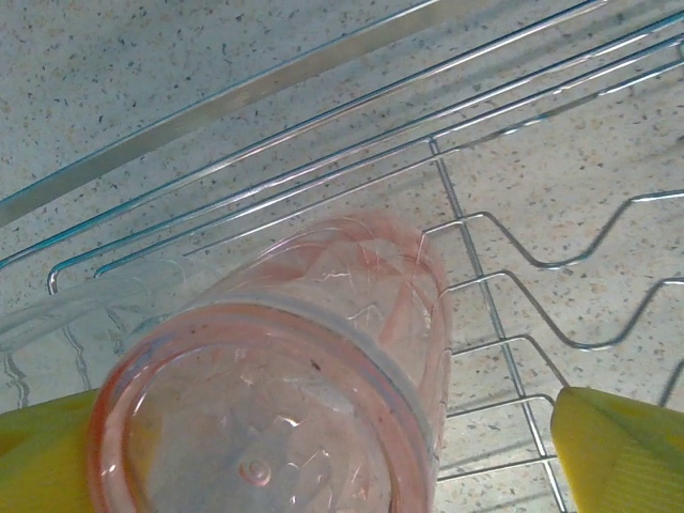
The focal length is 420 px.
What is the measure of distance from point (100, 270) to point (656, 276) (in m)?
0.31

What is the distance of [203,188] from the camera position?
0.784 ft

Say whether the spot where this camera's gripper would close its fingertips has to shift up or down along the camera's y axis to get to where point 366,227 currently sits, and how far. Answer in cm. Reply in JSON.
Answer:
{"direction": "up", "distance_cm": 4.9}

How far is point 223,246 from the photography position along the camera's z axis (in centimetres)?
24.0

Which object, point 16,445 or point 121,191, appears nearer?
point 16,445

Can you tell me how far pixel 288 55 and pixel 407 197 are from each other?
0.330ft

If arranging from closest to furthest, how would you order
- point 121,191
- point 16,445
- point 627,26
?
point 16,445 < point 627,26 < point 121,191

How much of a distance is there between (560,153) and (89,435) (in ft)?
0.72

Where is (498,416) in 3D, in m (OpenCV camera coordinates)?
(0.085, 0.087, 0.224)

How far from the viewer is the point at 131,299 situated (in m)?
0.25

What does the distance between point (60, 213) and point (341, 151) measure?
0.18 meters

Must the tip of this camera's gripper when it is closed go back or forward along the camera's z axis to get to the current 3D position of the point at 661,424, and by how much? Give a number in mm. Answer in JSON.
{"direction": "back", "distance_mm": 22}

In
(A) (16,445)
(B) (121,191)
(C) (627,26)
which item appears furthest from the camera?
(B) (121,191)

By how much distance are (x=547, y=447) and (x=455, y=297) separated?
0.312 ft

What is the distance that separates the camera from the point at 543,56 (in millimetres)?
204

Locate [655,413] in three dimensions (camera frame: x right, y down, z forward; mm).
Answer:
(58, 29, 76)

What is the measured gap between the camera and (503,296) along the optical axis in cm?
21.8

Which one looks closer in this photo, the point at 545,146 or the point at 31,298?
the point at 545,146

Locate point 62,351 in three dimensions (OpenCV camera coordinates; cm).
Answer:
(-17.9, 6.1, 26.3)

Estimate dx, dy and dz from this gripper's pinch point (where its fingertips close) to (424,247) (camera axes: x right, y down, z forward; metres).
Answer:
(0.042, -0.039, 0.127)

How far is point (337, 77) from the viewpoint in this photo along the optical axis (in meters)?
0.22

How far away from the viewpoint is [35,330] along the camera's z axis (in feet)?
0.87

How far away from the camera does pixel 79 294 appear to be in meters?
0.26

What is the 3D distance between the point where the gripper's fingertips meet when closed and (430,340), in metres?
0.14

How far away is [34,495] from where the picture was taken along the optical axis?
0.205 feet

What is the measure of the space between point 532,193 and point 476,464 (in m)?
0.15
